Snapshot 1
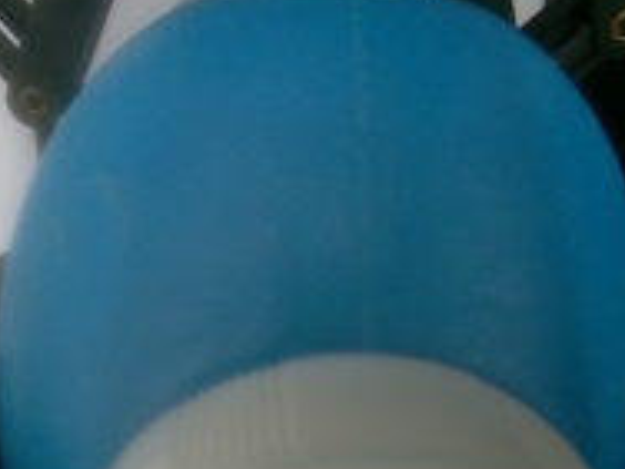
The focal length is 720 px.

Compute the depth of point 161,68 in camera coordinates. 8cm
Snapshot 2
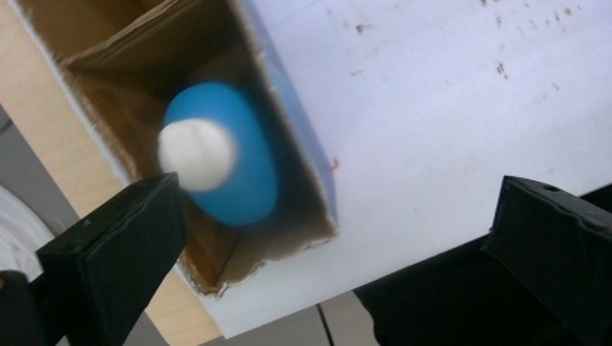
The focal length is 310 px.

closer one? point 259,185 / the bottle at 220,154 the bottle at 220,154
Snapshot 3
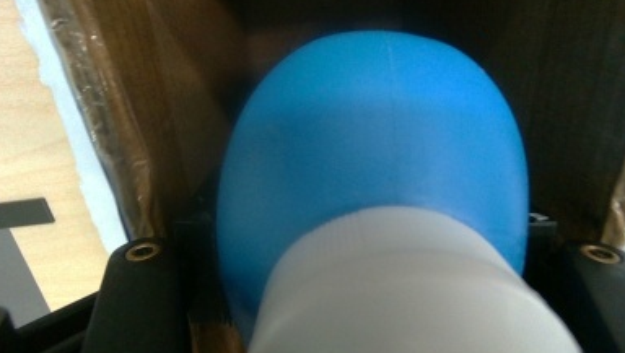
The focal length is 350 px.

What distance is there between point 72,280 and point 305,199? 31cm
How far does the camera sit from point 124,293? 7cm
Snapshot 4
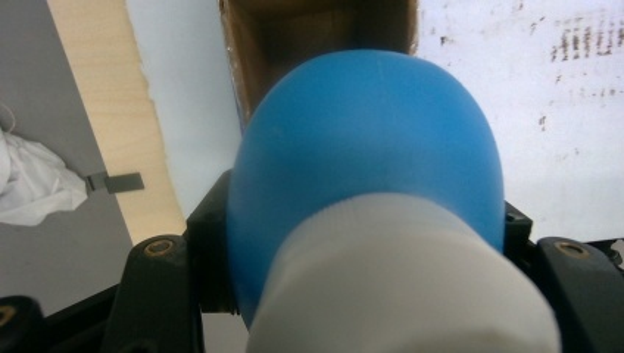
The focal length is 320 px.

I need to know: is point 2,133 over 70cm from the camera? yep
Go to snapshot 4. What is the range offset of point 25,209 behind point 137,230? 67cm
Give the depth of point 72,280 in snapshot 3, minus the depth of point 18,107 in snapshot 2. -6cm
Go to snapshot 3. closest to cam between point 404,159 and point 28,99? point 404,159
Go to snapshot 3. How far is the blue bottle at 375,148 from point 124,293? 6cm
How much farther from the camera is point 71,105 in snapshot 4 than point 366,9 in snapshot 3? 81cm
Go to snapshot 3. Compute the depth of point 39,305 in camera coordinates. 33cm
